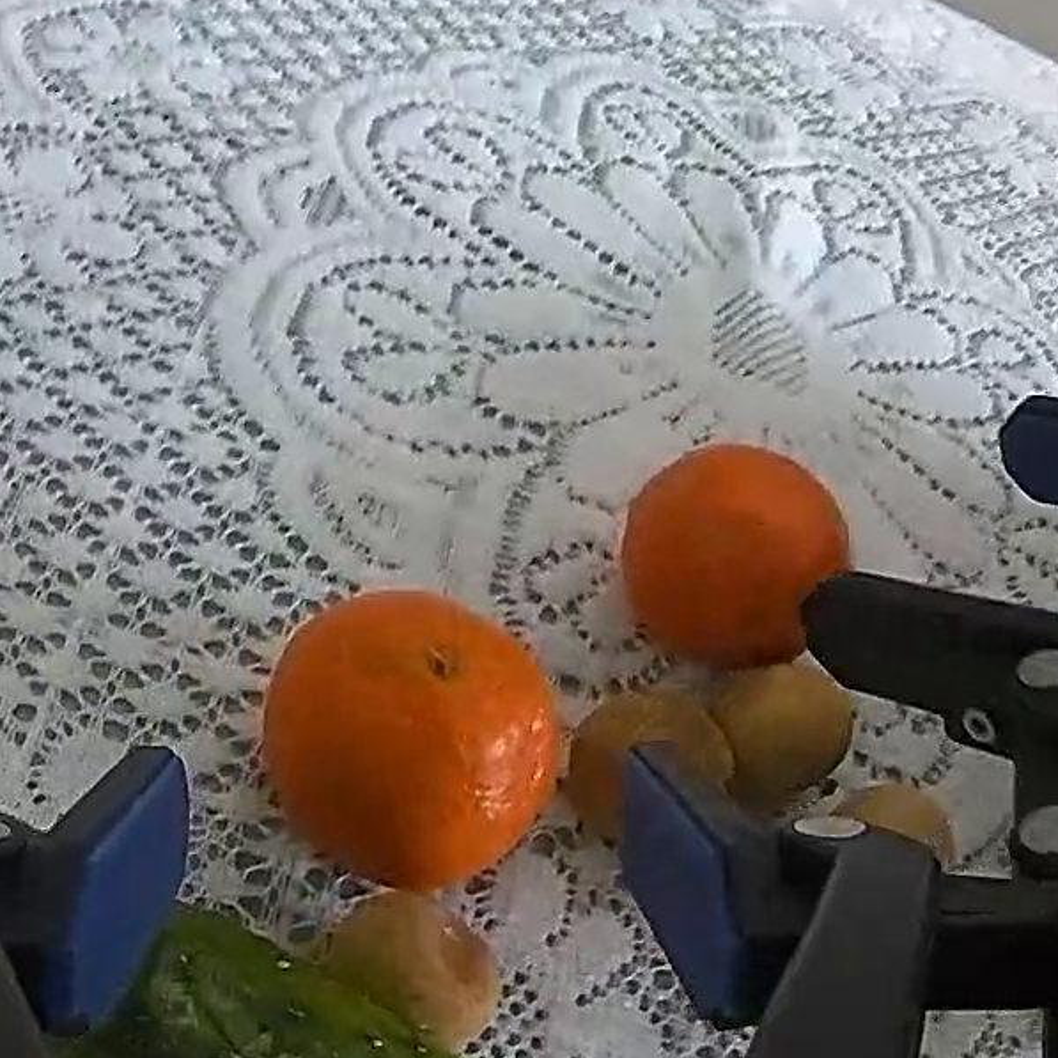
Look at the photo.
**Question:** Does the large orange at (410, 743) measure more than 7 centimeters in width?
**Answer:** No.

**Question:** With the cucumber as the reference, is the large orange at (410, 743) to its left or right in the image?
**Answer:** right

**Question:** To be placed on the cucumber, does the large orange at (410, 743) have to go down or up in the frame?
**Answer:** down

